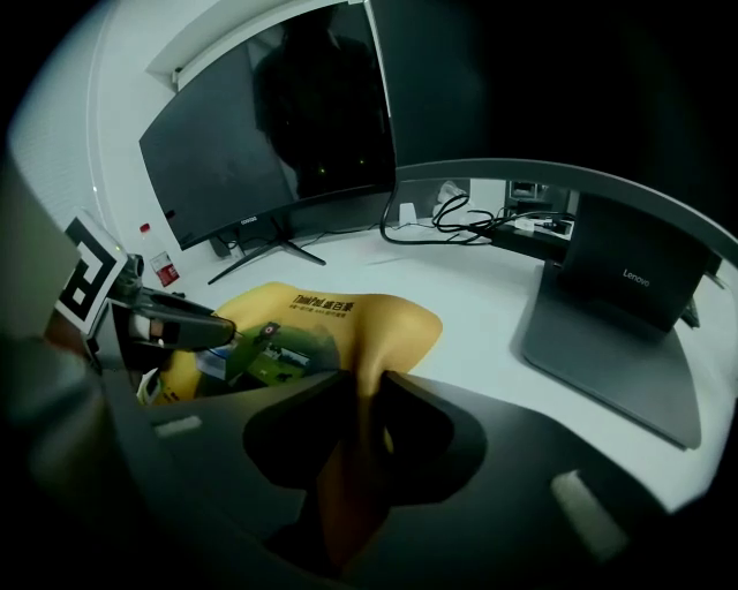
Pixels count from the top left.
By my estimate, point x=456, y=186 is 328 millimeters from the camera.
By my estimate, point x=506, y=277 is 182 millimeters from the camera.
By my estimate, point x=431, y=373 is 110 millimeters from the camera.
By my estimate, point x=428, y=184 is 341 millimeters from the camera.
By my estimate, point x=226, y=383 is 120 millimeters from the camera.
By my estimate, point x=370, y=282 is 223 millimeters from the camera.
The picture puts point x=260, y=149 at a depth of 226 millimeters.
